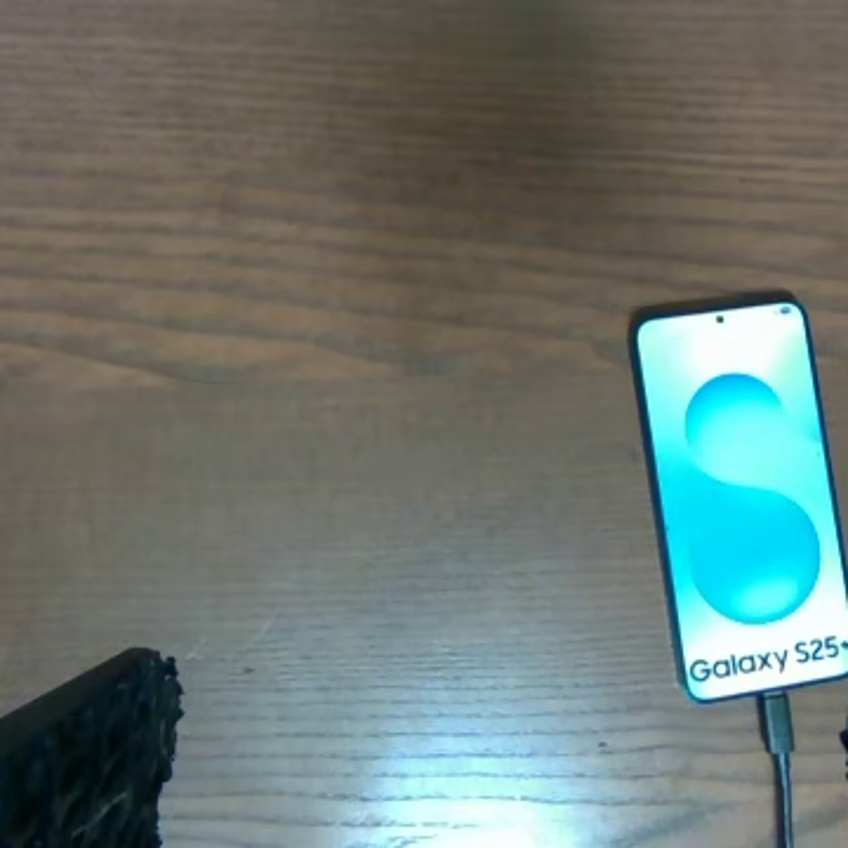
> What would a ruler say the phone is, lengthwise?
Probably 6.3 inches.
> I need the width of the phone.
It measures about 3.0 inches.
